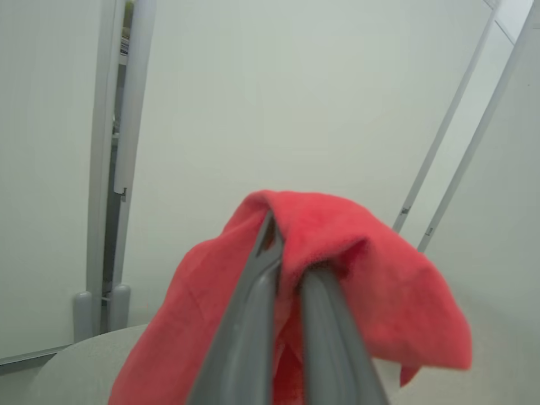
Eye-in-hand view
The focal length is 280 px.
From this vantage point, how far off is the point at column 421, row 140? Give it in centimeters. 109.9
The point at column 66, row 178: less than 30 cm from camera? No
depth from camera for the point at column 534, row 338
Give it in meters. 0.663
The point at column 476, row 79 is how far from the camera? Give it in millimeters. 893
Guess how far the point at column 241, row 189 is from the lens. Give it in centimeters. 74.7
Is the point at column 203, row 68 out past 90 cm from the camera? No
